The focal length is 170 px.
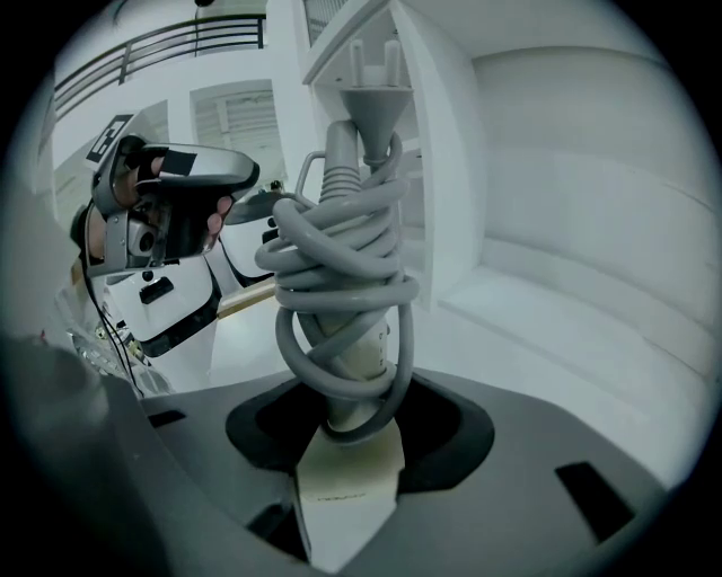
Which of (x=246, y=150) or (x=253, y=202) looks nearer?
(x=253, y=202)

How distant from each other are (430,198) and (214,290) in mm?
965

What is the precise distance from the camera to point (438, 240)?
223 mm

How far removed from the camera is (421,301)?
0.989 feet

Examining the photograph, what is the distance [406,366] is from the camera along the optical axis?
0.274ft

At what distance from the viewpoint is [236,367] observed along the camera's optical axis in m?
0.221

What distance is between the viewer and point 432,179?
7.12 inches

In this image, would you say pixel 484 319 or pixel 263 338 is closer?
pixel 484 319

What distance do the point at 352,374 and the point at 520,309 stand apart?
0.314 metres

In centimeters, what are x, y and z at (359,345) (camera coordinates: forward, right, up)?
(7.9, -0.1, -2.9)

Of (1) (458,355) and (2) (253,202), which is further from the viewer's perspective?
(2) (253,202)

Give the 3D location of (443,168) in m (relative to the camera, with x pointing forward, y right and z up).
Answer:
(0.184, 0.106, 0.152)

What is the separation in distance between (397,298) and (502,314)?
10.45 inches

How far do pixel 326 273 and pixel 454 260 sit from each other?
10.50 inches

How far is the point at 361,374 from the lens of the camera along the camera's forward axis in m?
0.080

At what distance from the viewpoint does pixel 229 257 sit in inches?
28.87

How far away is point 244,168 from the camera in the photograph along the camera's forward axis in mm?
98

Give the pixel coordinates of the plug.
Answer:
(367, 85)

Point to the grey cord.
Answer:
(337,260)
